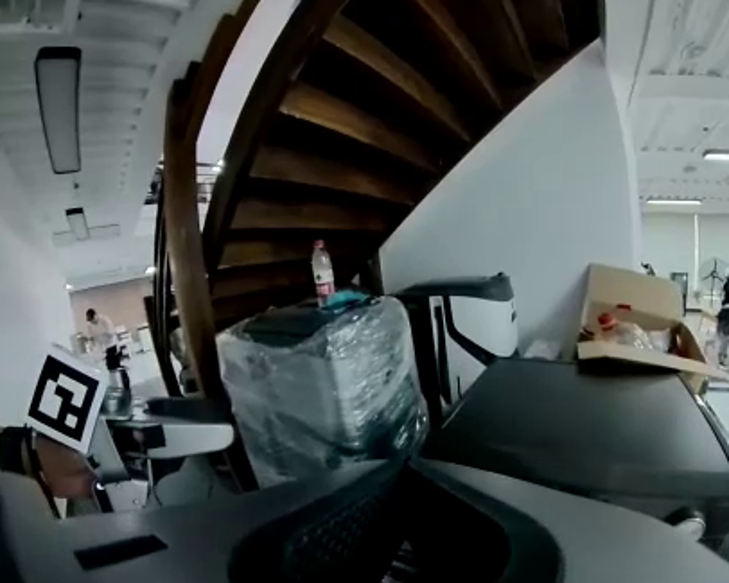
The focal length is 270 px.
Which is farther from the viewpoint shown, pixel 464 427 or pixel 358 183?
pixel 358 183

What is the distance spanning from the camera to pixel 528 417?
471mm

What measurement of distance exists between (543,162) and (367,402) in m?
1.59

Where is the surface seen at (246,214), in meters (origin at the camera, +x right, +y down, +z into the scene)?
(-0.535, -0.353, 1.217)

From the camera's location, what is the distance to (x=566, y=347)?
127.4 cm

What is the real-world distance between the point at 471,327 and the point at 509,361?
0.45 meters

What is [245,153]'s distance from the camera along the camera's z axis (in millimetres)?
924

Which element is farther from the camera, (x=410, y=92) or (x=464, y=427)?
(x=410, y=92)

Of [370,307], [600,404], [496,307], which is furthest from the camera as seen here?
[496,307]

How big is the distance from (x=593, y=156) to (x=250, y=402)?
2026mm

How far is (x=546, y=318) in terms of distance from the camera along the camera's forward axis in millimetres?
1422

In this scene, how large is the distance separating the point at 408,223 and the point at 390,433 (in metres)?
1.48

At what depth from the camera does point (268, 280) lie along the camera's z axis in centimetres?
176.3

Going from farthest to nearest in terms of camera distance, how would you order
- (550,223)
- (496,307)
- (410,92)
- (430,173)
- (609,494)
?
(430,173) → (550,223) → (496,307) → (410,92) → (609,494)

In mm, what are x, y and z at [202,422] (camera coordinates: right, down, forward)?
(-151, 113, 218)

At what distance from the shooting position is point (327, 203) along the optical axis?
155.2 cm

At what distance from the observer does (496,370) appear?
747mm

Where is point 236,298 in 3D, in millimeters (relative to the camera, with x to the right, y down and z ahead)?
(-813, 33, 1694)

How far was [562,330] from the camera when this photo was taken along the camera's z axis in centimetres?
136.4

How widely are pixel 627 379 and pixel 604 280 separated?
37.09 inches

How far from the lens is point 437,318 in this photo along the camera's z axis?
1.32 meters

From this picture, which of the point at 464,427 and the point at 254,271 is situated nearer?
the point at 464,427

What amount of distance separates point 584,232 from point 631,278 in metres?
0.38
